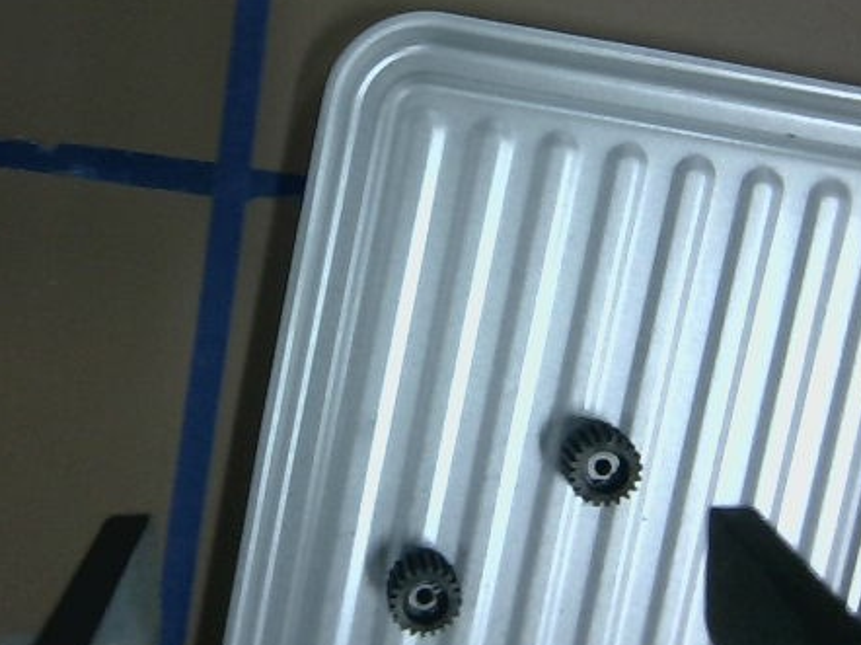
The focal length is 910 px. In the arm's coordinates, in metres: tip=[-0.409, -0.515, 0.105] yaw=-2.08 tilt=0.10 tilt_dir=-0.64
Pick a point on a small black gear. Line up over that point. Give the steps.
Small black gear: pixel (425, 595)
Spot straight below the gripper: (397, 401)
Gap right in the image ~ 0.007 m
Gap up in the image ~ -0.057 m
Image right, in the arm's axes = (cos(yaw), sin(yaw)) = (cos(-2.08), sin(-2.08)) = (-0.487, -0.873)
Image up, in the arm's axes = (-sin(yaw), cos(yaw)) = (0.873, -0.487)
Move = gap right * image right + gap up * image up = 0.007 * (-0.487, -0.873) + (-0.057) * (0.873, -0.487) = (-0.053, 0.022) m
Goal = tip + move = (-0.409, -0.515) + (-0.053, 0.022) = (-0.462, -0.493) m
Distance to move = sqrt((-0.053)**2 + 0.022**2) = 0.057 m
Lined up to begin with (within 0.02 m)? 0.057 >= 0.02, so no
